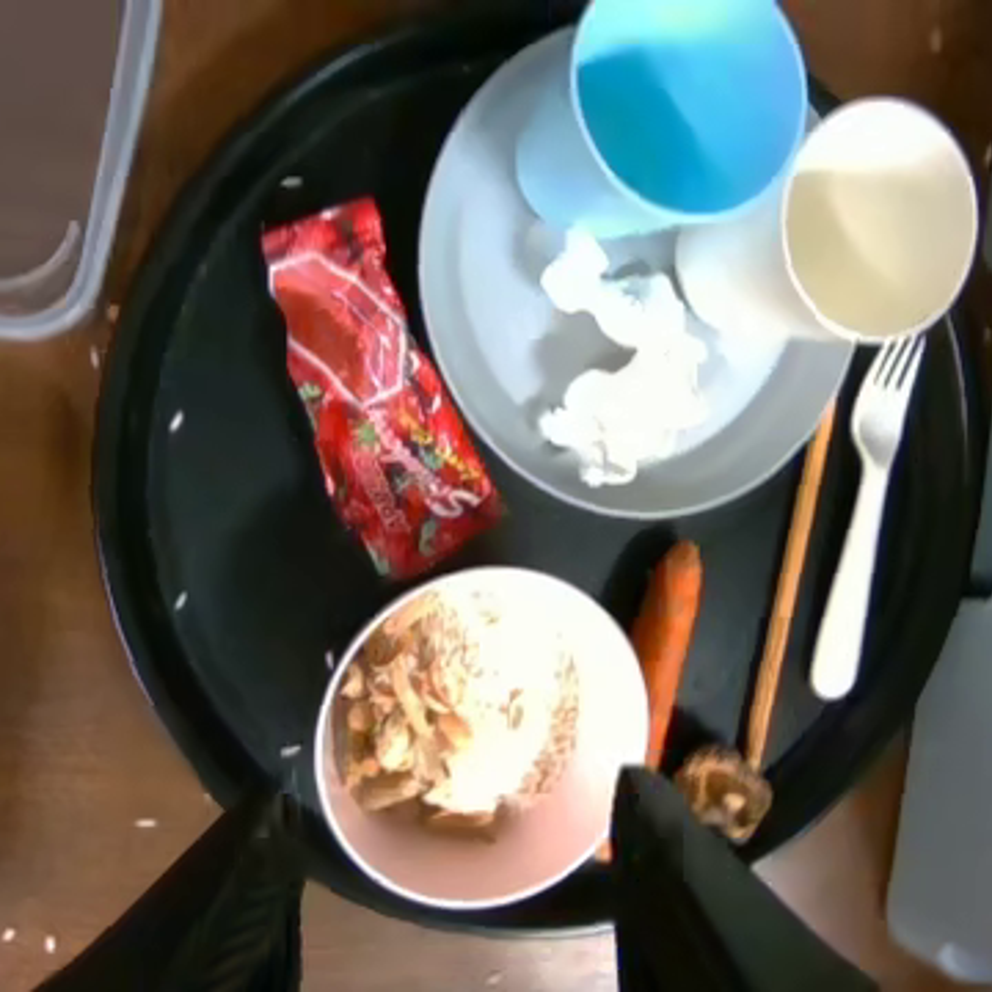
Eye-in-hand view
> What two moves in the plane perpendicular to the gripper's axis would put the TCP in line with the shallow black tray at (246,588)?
7.9 cm left and 10.1 cm down
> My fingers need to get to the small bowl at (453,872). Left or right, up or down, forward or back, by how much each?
0.4 cm left, 18.5 cm down and 15.4 cm forward
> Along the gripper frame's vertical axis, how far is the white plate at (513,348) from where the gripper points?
2.7 cm down
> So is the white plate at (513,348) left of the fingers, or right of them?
Right
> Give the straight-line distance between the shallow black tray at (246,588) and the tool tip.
Approx. 24.4 cm
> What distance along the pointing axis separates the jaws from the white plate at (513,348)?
Approx. 26.3 cm
